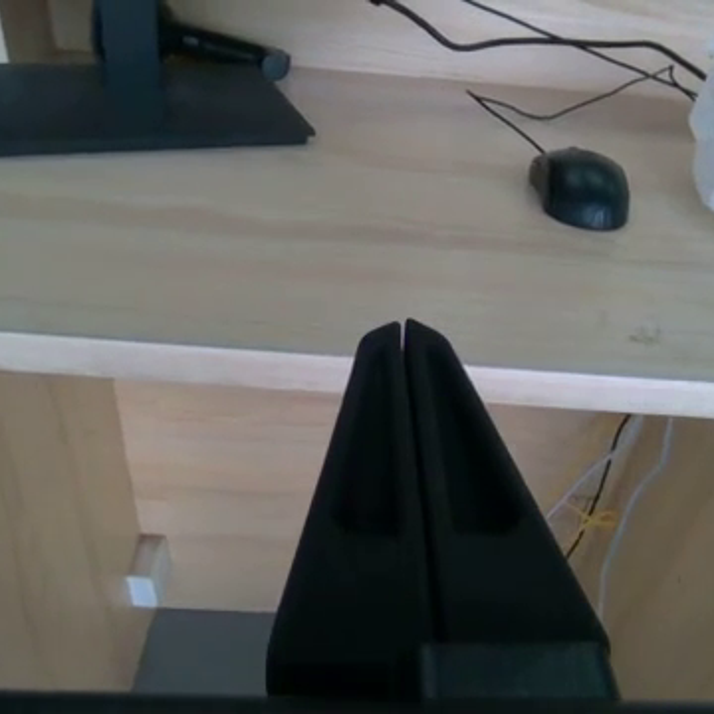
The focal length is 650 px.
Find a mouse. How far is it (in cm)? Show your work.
Pixel: (580, 181)
Edge pixels: (534, 189), (627, 189)
Size in pixels = 627 − 534 = 93 px
Real size ≈ 5.4 cm
Distance from the camera = focal length × real size ÷ size in pixels = 650 × 5.4 ÷ 93 = 37.7 cm
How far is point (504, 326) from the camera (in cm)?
28.4
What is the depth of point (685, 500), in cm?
78.4
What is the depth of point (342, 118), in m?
0.524
